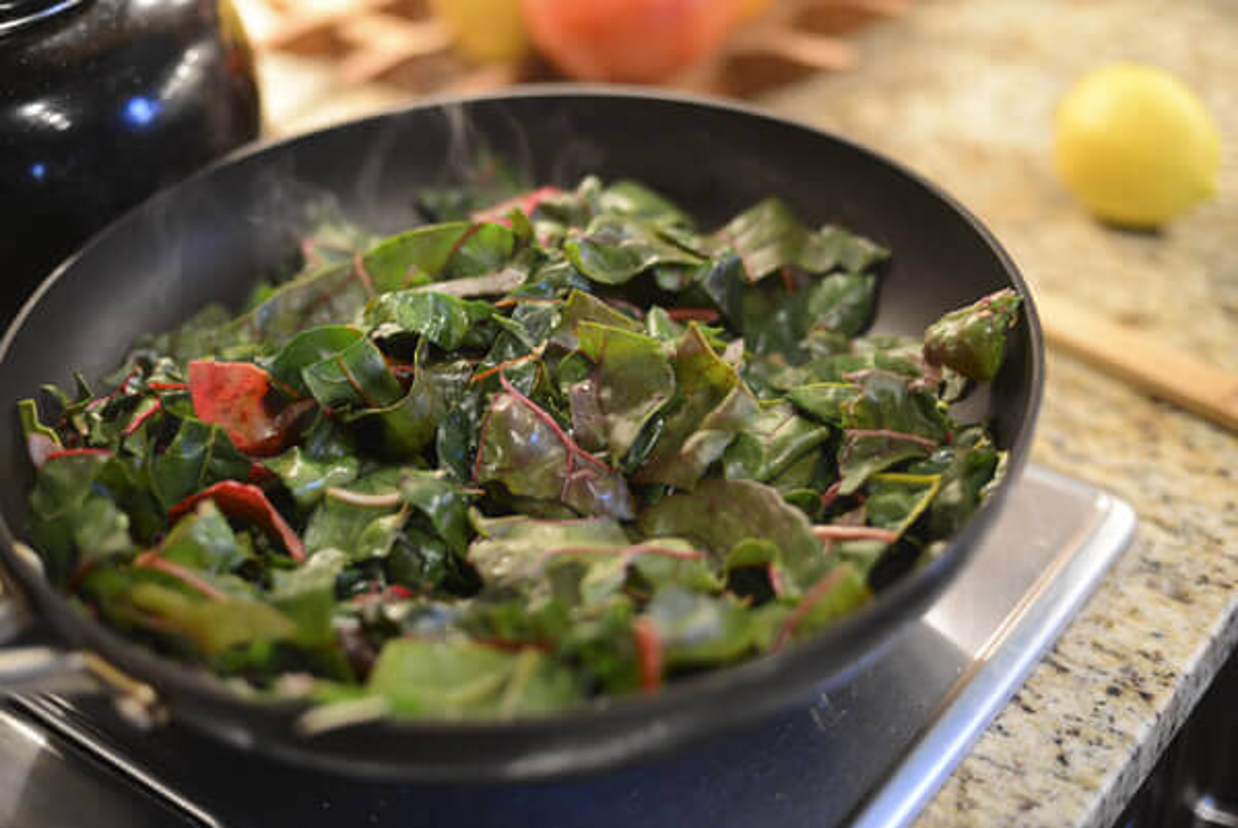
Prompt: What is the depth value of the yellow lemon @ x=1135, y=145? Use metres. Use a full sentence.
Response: In this image, the depth of the yellow lemon @ x=1135, y=145 is roughly 0.644 m.

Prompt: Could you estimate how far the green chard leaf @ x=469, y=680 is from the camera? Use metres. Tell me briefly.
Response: The green chard leaf @ x=469, y=680 sits 0.378 m from the camera.

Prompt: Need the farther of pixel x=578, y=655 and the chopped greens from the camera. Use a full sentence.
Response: Of pixel x=578, y=655 and the chopped greens, the one farther from the camera is the chopped greens.

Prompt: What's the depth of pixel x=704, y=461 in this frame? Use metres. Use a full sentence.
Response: Seen from the camera, pixel x=704, y=461 lies at a depth of 0.429 m.

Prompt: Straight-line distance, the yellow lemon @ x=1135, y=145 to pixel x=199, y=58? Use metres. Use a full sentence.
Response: As the crow flies, the yellow lemon @ x=1135, y=145 to pixel x=199, y=58 is 0.359 m.

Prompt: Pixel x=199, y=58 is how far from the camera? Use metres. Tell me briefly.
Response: Pixel x=199, y=58 appears at a camera distance of 0.545 m.

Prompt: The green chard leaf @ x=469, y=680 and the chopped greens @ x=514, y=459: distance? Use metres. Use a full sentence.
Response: Measured point to point, the green chard leaf @ x=469, y=680 and the chopped greens @ x=514, y=459 are 0.078 m apart.

